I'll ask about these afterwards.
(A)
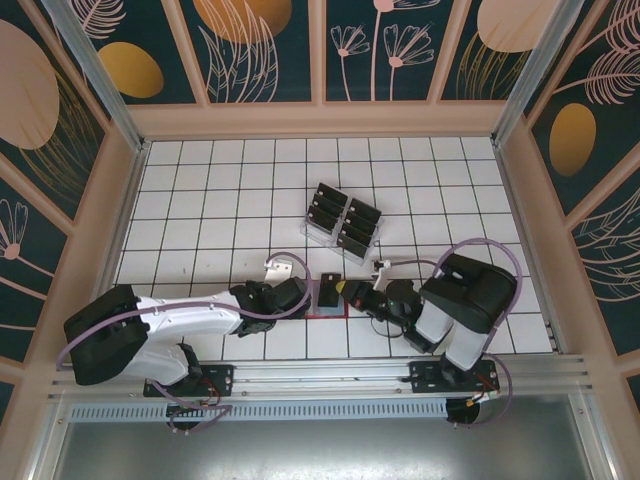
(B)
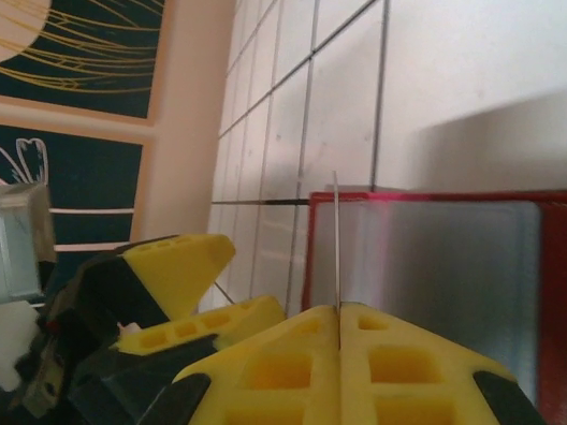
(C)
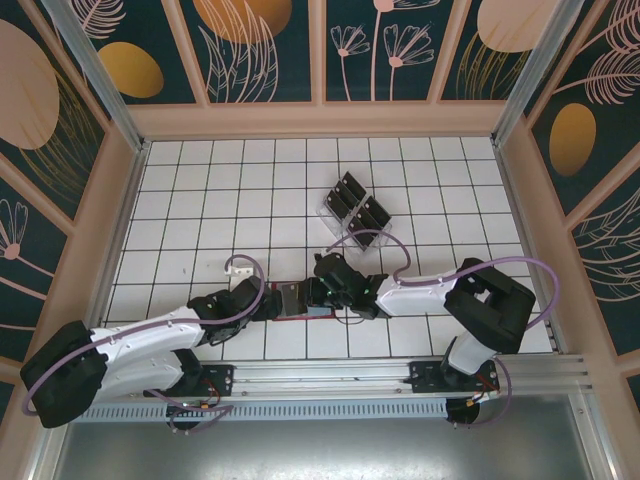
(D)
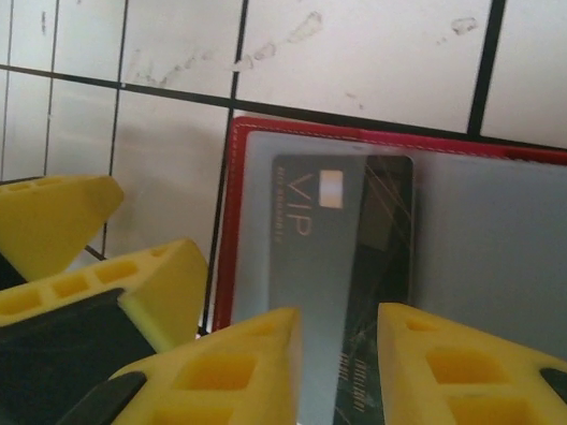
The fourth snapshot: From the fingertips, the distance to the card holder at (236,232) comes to 8.5 cm.
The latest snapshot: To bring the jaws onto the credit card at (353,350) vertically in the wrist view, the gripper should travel 3.0 cm down.
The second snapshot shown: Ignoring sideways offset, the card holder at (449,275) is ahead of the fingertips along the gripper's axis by 3.4 cm.
